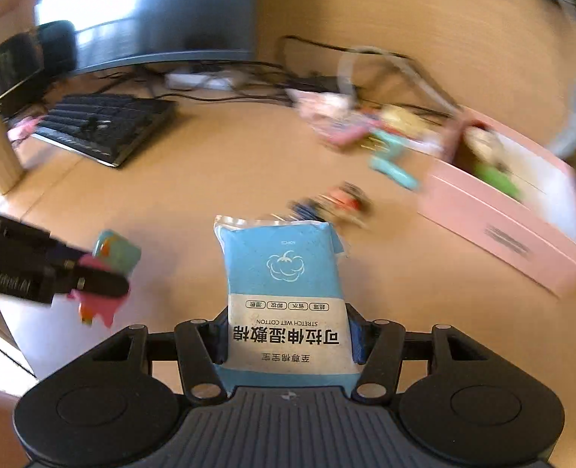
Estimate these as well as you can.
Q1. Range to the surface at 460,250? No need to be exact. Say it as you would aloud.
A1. two hundred forty-five millimetres

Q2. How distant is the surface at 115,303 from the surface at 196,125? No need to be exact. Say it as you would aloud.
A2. three hundred twelve millimetres

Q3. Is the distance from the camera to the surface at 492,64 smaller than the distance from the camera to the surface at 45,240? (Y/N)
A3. N

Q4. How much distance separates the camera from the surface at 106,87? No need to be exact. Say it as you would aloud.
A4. five hundred eighteen millimetres

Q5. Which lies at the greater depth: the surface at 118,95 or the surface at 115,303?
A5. the surface at 118,95

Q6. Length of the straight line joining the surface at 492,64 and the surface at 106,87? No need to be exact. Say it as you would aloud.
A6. seven hundred ninety millimetres

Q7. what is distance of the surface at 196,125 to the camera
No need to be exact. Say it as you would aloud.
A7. three hundred ninety-two millimetres

